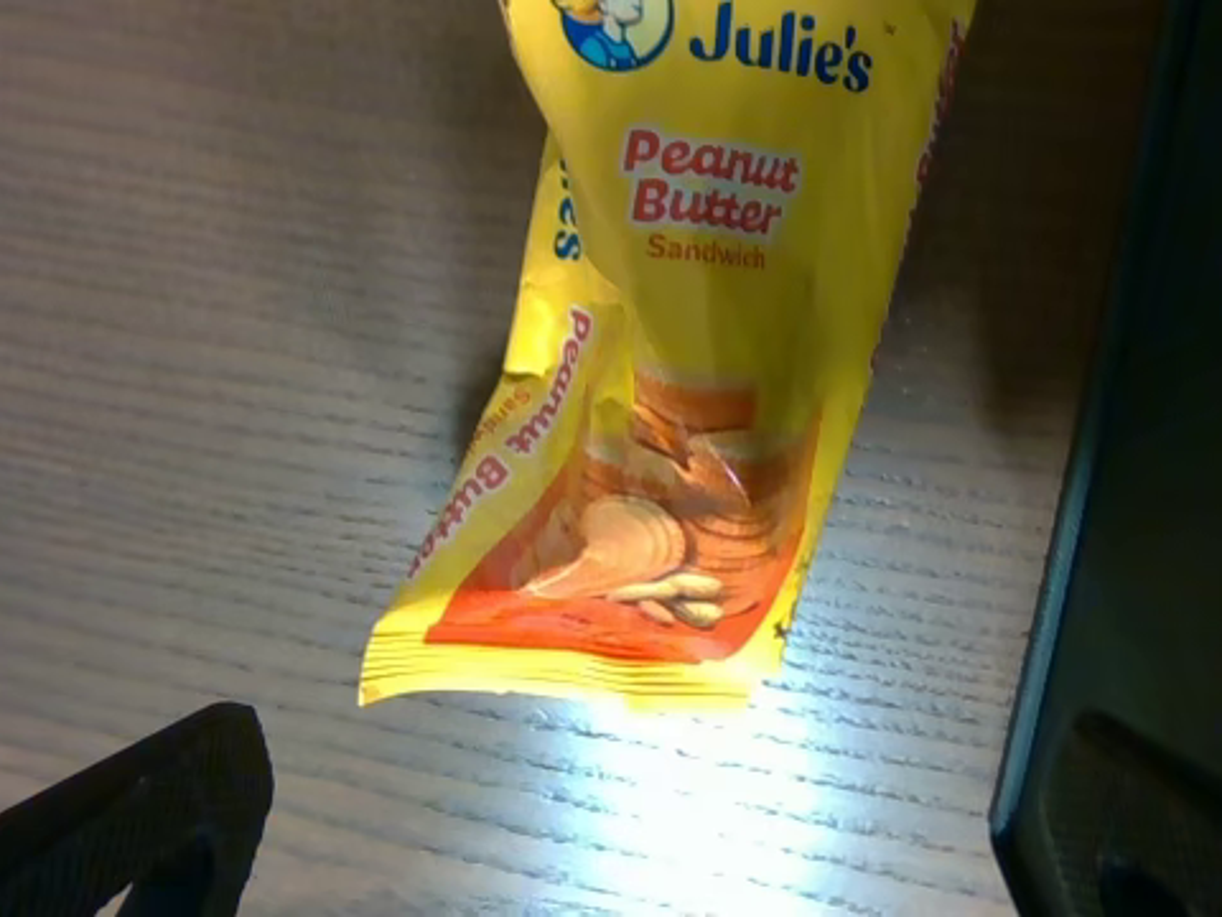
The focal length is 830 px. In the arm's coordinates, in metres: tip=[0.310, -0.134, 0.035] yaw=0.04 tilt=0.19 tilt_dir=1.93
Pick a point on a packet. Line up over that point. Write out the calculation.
Packet: at (742, 113)
Going straight down, the gripper lands at: (654, 649)
Offset right in the picture ~ 0.009 m
Offset up in the picture ~ 0.071 m
Picture right, in the arm's axes = (cos(yaw), sin(yaw)) = (cos(0.04), sin(0.04)) = (0.999, 0.040)
Picture up, in the arm's axes = (-sin(yaw), cos(yaw)) = (-0.040, 0.999)
Move = offset right * picture right + offset up * picture up = 0.009 * (0.999, 0.040) + 0.071 * (-0.040, 0.999) = (0.006, 0.071) m
Goal = tip + move = (0.310, -0.134) + (0.006, 0.071) = (0.316, -0.063) m
Distance to move = sqrt(0.006**2 + 0.071**2) = 0.071 m
Lined up to begin with (within 0.02 m)? 0.071 >= 0.02, so no
